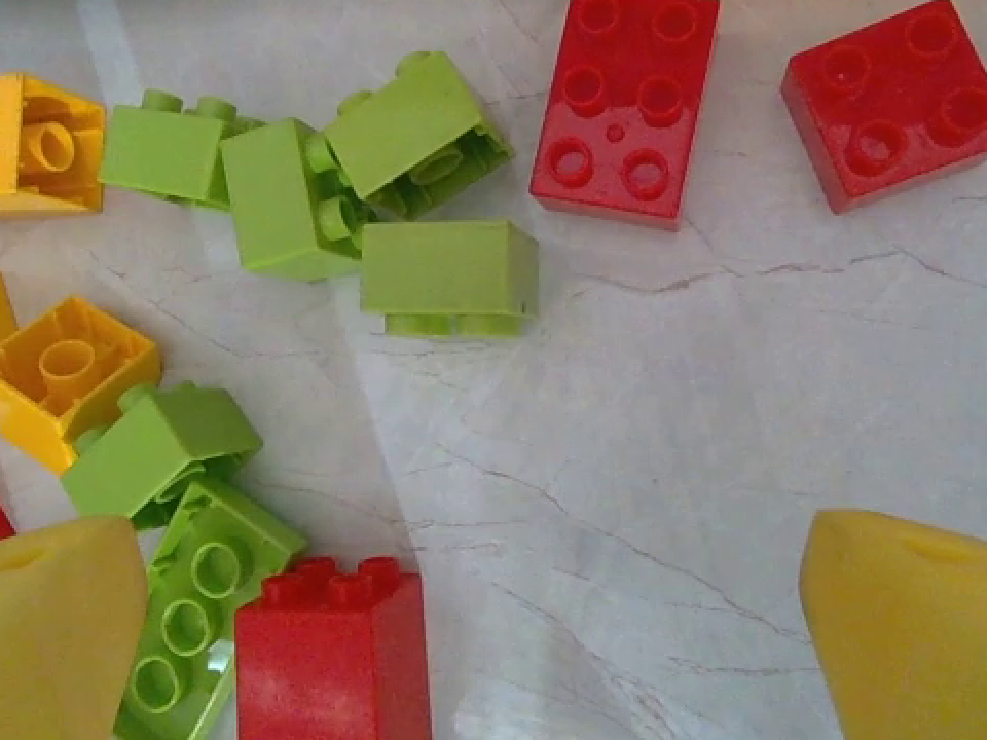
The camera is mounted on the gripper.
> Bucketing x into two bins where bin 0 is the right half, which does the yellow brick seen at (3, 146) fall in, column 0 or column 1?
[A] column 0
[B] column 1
B
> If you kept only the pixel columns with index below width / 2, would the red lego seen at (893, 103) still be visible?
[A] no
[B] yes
A
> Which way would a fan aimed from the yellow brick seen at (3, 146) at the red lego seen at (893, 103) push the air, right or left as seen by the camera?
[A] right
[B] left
A
